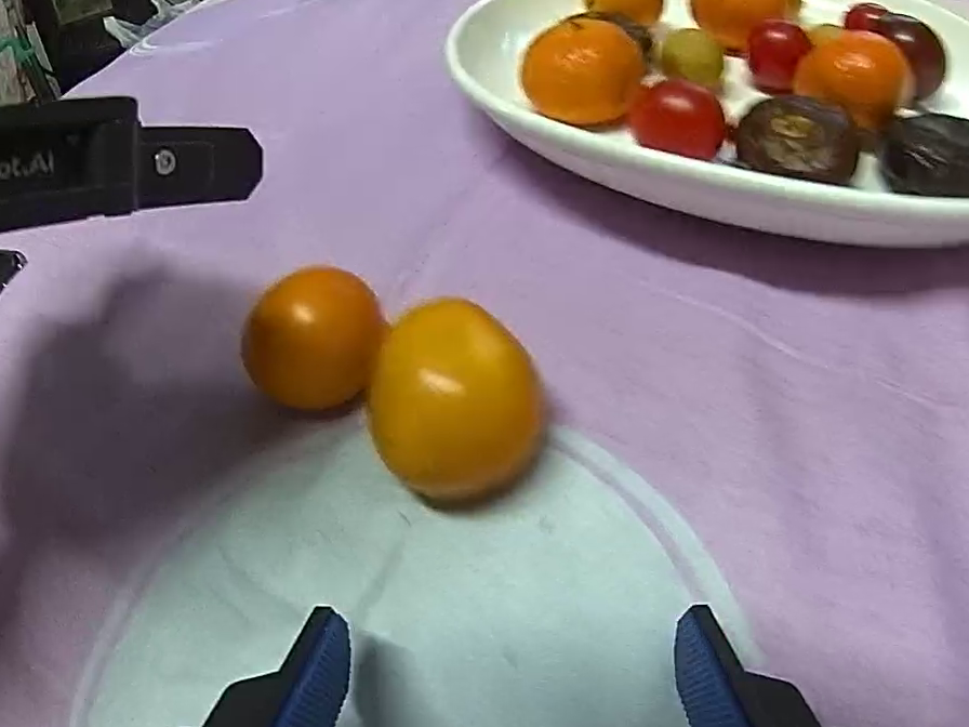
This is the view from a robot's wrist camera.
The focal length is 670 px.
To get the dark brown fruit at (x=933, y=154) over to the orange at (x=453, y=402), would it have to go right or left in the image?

left

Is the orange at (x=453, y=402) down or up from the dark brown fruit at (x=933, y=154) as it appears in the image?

down

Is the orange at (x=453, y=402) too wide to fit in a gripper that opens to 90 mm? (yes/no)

No.

